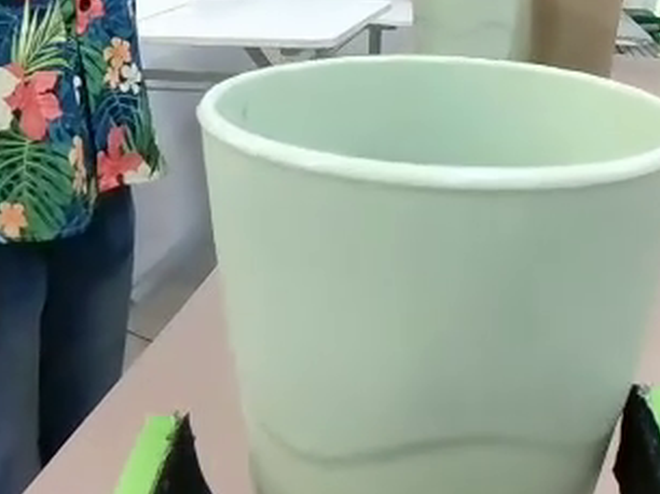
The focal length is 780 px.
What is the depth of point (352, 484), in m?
0.114
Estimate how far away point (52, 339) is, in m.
0.808
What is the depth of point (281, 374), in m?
0.113
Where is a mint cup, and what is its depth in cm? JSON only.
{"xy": [438, 367], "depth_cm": 10.0}
